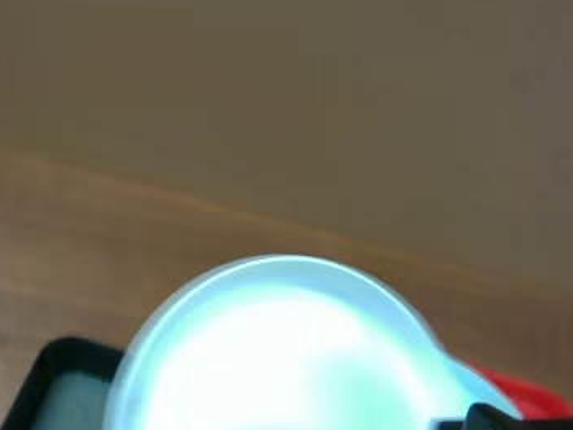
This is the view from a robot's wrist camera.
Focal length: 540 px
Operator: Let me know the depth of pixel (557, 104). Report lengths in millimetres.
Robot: 557 millimetres
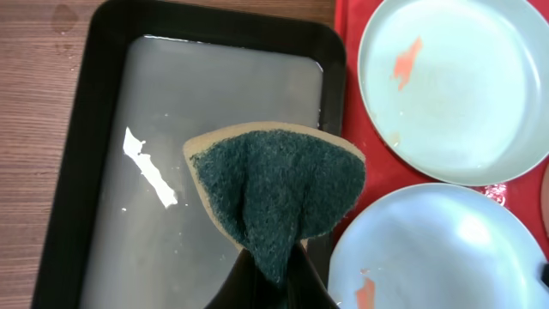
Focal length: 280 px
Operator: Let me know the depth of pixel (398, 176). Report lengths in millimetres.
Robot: 238 millimetres
